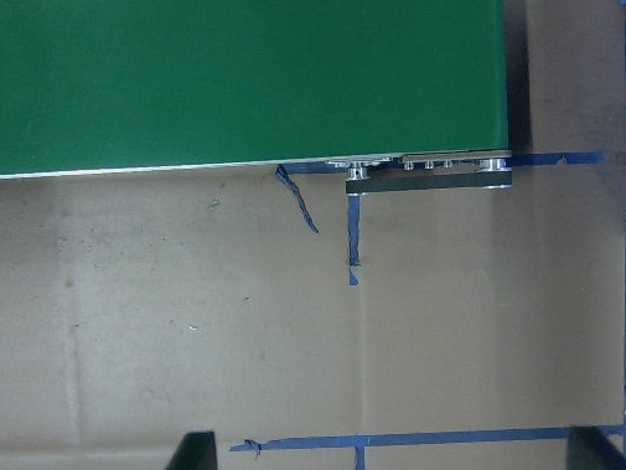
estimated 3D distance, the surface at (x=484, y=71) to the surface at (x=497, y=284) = 18.4 cm
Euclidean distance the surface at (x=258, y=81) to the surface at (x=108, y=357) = 27.2 cm
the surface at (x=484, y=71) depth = 40.9 cm
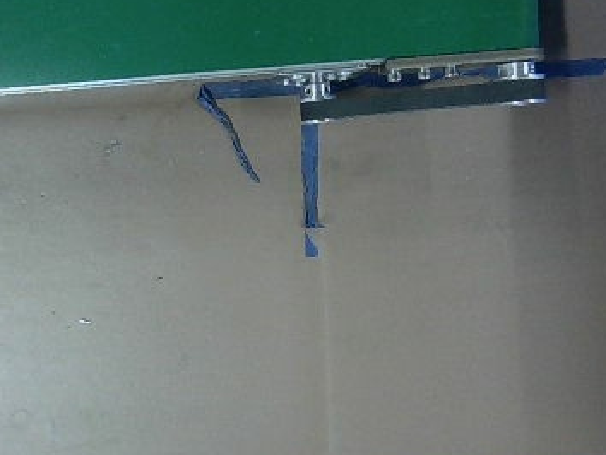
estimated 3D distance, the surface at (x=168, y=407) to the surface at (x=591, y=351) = 25.8 cm
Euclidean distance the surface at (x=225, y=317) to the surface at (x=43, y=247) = 11.8 cm
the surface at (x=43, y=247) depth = 47.0 cm
